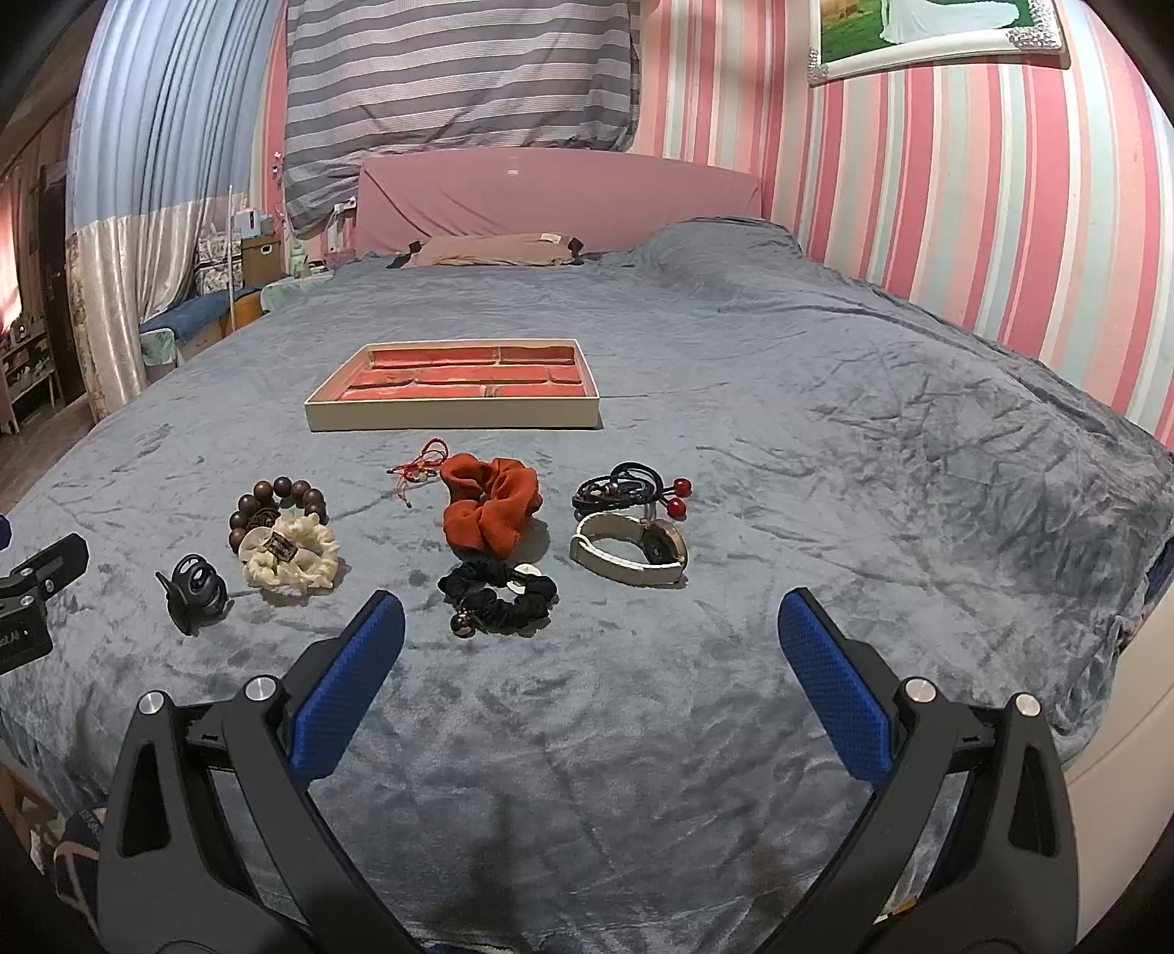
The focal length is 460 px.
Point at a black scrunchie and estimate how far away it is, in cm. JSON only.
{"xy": [478, 607], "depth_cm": 25.2}
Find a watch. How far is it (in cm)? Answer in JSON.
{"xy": [666, 551], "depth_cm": 31.5}
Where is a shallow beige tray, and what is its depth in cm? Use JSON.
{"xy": [328, 412], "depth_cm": 43.7}
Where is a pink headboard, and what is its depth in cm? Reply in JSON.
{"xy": [609, 200], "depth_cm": 184.4}
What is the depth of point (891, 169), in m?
1.018
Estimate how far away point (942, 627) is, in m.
0.260
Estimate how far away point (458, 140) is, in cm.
167.6
